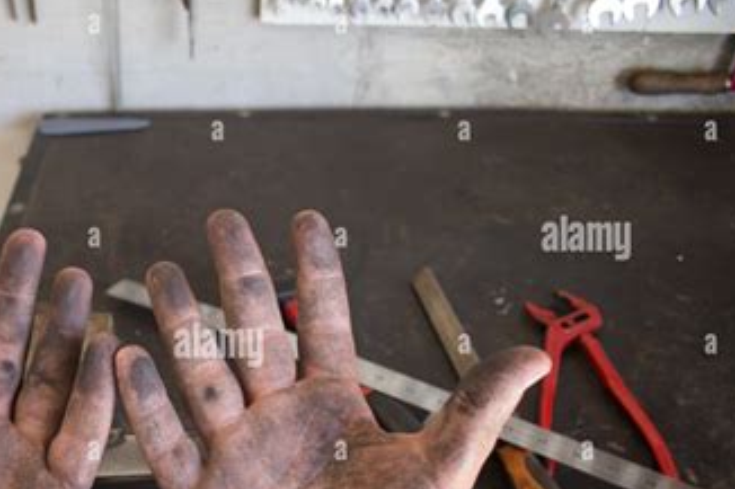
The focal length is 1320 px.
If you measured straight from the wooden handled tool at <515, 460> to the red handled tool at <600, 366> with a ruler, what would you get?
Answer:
0.139m
